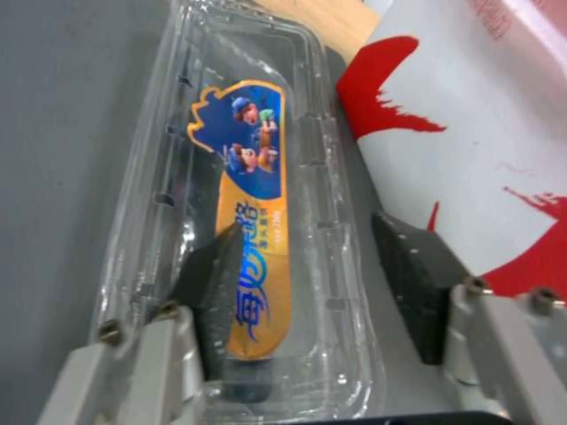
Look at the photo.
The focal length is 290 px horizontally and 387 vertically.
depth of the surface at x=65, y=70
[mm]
167 millimeters
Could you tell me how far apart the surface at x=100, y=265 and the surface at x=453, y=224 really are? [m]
0.251 meters
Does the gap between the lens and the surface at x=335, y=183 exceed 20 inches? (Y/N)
N
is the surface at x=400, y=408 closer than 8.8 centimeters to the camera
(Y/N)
N
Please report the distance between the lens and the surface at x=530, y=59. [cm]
19.8 centimeters
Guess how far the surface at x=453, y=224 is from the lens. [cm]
24.1 centimeters
